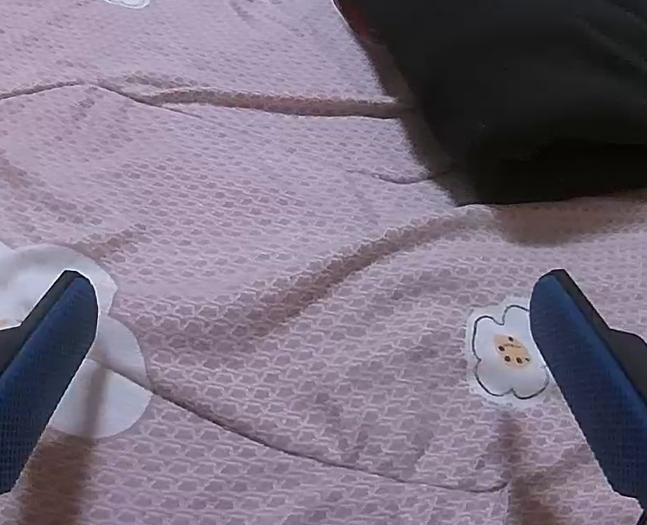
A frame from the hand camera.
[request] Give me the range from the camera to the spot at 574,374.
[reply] About 9.6 cm.
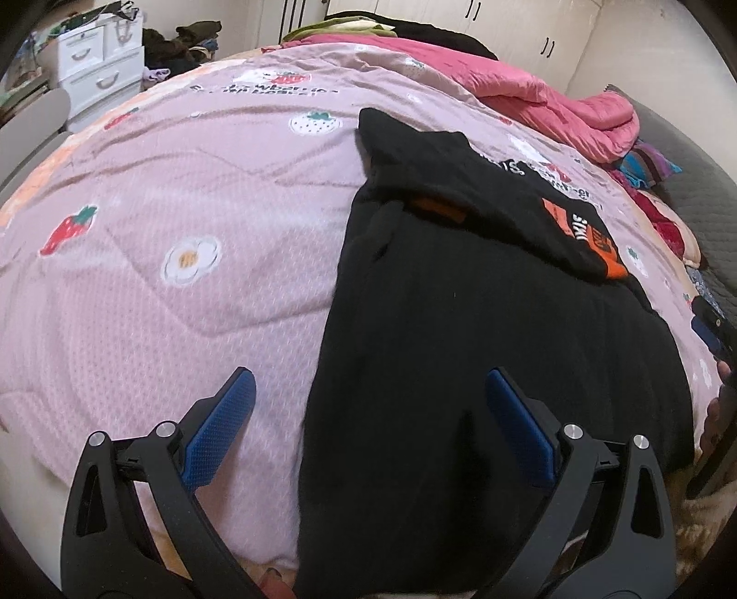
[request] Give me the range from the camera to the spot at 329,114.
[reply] About 31.3 cm.
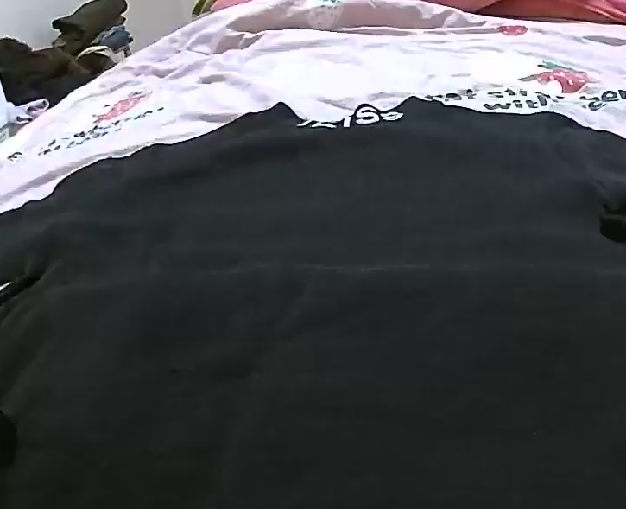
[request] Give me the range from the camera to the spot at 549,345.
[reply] About 19.1 cm.
